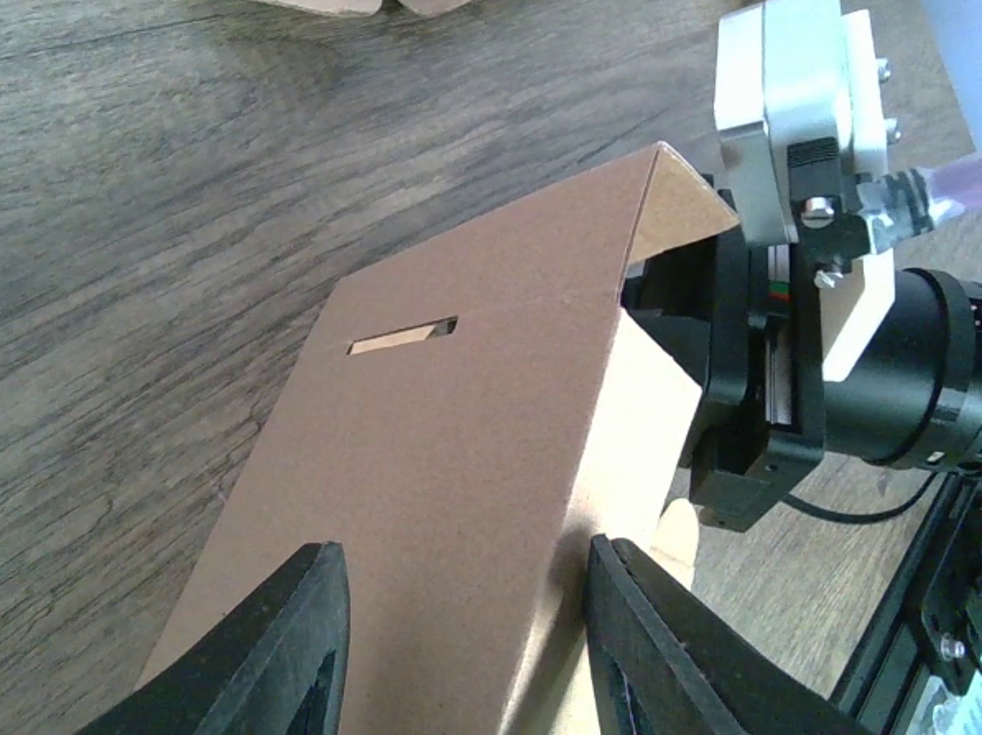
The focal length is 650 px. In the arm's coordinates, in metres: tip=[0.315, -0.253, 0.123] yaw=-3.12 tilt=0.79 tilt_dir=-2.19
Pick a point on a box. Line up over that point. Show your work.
Box: at (476, 418)
Spot straight below the gripper: (439, 572)
Error right in the image ≈ 0.013 m
Error up in the image ≈ 0.026 m
Image right, in the arm's axes = (cos(yaw), sin(yaw)) = (cos(-3.12), sin(-3.12)) = (-1.000, -0.022)
Image up, in the arm's axes = (-sin(yaw), cos(yaw)) = (0.022, -1.000)
Move = error right * image right + error up * image up = 0.013 * (-1.000, -0.022) + 0.026 * (0.022, -1.000) = (-0.012, -0.026) m
Target = tip + move = (0.315, -0.253) + (-0.012, -0.026) = (0.303, -0.279) m
Length of the move = sqrt((-0.012)^2 + (-0.026)^2) = 0.029 m
Lined up already (within 0.02 m)? 0.029 >= 0.02, so no
